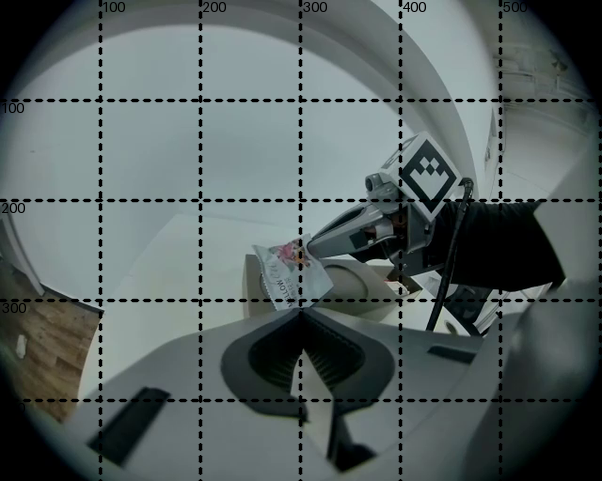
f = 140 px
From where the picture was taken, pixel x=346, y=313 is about 159 mm away.
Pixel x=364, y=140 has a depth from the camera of 426 mm.
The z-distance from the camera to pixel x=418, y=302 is 352 mm.
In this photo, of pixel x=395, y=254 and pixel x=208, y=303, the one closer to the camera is pixel x=395, y=254.
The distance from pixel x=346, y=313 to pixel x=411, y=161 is 173 mm.
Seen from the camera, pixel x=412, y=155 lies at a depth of 89 mm.
